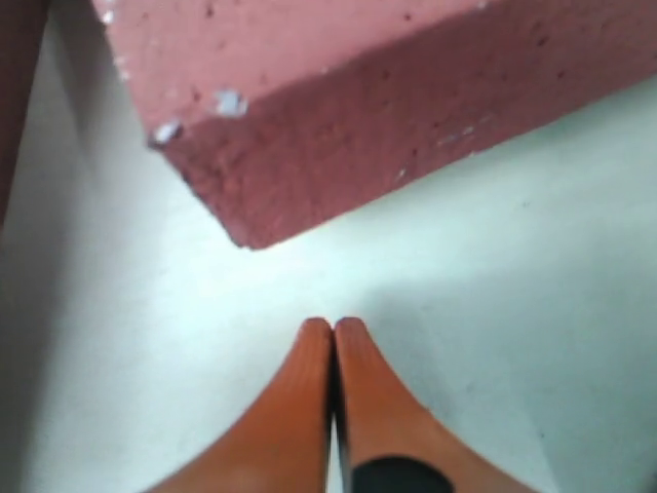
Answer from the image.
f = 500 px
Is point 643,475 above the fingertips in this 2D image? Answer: No
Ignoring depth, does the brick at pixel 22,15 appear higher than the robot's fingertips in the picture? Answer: Yes
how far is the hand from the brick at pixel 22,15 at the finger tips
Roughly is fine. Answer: Approximately 121 millimetres
